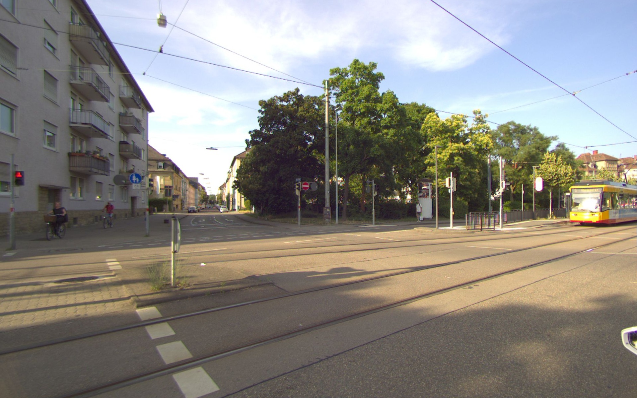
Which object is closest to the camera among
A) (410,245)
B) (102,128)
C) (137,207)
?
(410,245)

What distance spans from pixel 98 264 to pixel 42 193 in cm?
1571

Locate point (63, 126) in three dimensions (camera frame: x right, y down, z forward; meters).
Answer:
(-17.43, -4.89, 22.14)

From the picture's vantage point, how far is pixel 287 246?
11042 millimetres

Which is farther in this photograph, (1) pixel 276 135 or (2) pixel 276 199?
(2) pixel 276 199

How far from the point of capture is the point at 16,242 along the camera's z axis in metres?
13.3

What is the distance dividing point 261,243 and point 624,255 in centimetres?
1095

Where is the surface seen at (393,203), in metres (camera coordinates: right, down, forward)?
(6.99, 0.15, 31.48)

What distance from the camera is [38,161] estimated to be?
744 inches

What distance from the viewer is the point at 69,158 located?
73.9 feet

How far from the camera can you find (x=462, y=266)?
7.53 meters

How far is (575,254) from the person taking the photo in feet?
30.9

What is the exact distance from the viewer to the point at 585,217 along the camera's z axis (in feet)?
78.1

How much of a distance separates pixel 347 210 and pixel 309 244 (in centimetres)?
2098

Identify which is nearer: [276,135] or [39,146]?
[39,146]

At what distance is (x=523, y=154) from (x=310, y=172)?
3451 centimetres

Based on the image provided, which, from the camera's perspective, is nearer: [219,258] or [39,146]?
[219,258]

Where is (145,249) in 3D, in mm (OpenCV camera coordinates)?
(-5948, 1559, 11100)

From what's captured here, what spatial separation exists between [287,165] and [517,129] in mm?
40212

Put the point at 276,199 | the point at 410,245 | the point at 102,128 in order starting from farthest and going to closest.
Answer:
the point at 276,199, the point at 102,128, the point at 410,245

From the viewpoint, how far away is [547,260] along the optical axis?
8338mm

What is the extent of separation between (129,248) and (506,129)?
179 ft

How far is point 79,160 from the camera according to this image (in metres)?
22.7
